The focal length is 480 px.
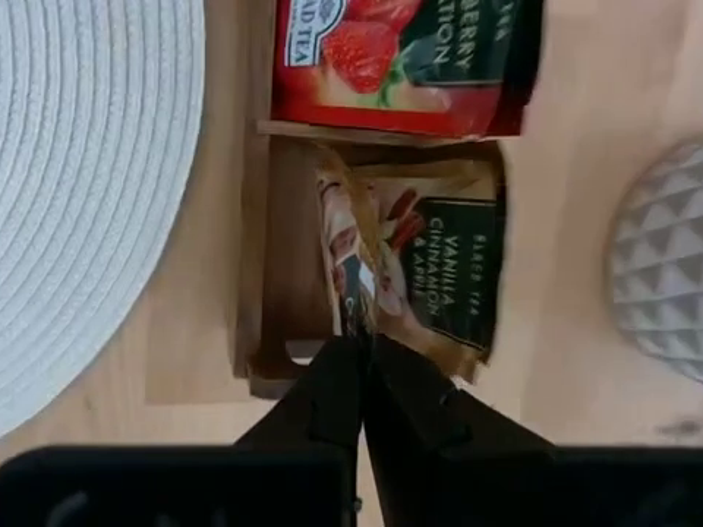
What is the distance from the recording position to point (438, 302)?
141mm

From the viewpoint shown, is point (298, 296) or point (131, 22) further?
point (298, 296)

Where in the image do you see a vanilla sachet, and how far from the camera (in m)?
(441,271), 0.139 m

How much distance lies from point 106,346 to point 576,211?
0.723ft

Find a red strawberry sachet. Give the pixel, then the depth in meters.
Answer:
[404,59], 0.122 meters

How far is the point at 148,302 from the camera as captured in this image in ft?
0.598

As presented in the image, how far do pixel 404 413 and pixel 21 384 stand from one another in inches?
6.69

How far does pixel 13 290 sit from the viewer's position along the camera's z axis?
0.540ft

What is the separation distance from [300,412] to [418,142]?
0.303 ft

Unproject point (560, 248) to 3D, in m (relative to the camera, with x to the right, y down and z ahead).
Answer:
(0.101, -0.007, 0.238)

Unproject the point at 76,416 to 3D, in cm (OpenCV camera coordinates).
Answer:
(-11.1, 6.2, 18.2)

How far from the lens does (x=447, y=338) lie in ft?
0.465

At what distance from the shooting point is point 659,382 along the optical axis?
0.277 metres

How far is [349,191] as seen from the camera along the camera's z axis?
130 mm

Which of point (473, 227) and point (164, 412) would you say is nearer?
point (473, 227)

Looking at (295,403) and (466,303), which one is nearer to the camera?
(295,403)

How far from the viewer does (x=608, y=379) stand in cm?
26.5

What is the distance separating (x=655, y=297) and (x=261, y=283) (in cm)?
17.3

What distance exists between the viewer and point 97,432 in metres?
0.186
